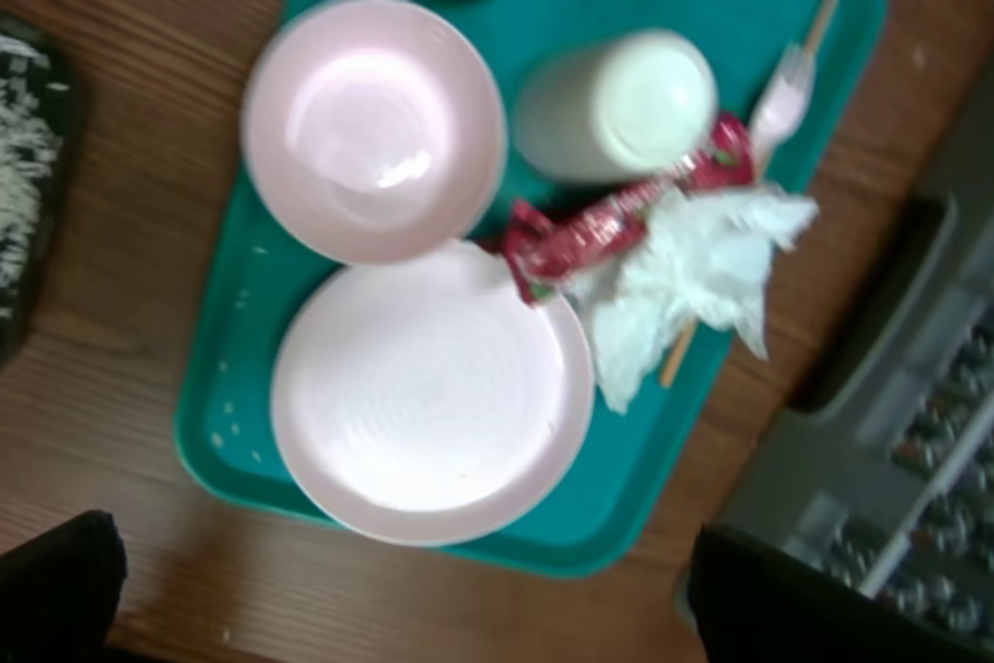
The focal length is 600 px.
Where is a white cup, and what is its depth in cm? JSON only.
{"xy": [617, 107], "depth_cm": 24.8}
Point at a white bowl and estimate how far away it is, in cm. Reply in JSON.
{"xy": [376, 139], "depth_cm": 31.4}
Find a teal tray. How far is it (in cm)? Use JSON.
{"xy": [577, 533], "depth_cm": 40.5}
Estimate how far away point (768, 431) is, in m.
0.404
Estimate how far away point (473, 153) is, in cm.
30.0
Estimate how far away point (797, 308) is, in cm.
38.5
